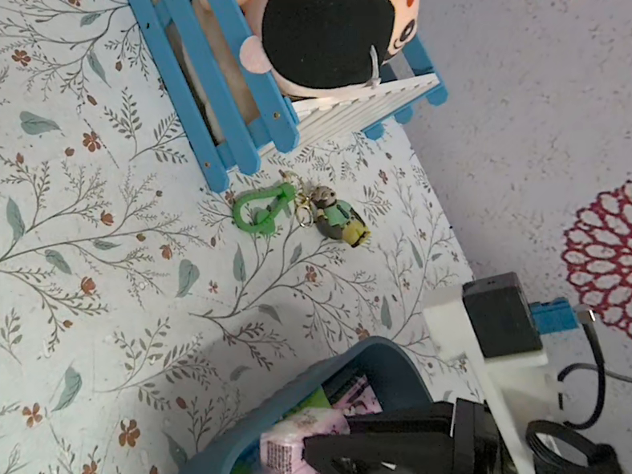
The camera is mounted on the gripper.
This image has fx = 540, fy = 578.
closest to lens, the spot at pixel 26,172 or the spot at pixel 371,6: the spot at pixel 26,172
camera range to the spot at pixel 15,270: 31 centimeters
the spot at pixel 277,356 distance from lens: 47 centimeters
the spot at pixel 229,195 camera range: 49 centimeters
farther of the spot at pixel 420,424 and the spot at pixel 149,33: the spot at pixel 149,33
